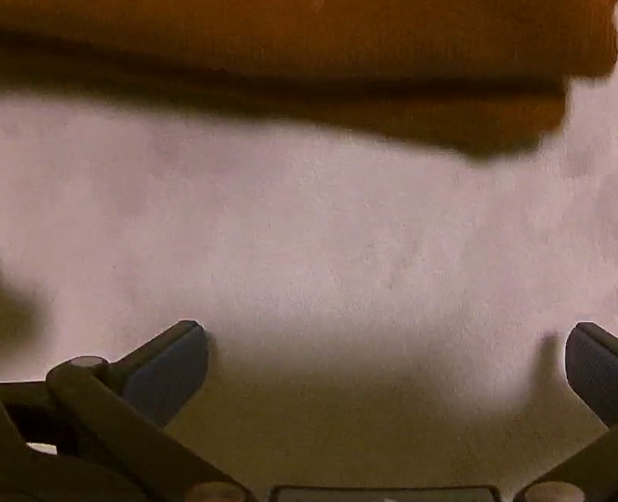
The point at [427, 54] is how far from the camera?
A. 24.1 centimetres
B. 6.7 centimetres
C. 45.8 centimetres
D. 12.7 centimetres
D.
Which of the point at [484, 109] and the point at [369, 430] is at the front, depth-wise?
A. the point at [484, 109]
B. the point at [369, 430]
A.
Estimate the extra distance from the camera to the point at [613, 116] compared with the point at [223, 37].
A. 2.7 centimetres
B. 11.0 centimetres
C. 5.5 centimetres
A.
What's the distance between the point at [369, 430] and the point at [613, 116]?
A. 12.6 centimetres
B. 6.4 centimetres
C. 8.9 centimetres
A.
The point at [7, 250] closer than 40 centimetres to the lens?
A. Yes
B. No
A.
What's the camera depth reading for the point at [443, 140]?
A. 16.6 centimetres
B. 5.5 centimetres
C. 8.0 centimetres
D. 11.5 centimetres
A.
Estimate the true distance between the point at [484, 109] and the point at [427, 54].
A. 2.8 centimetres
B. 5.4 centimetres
A.
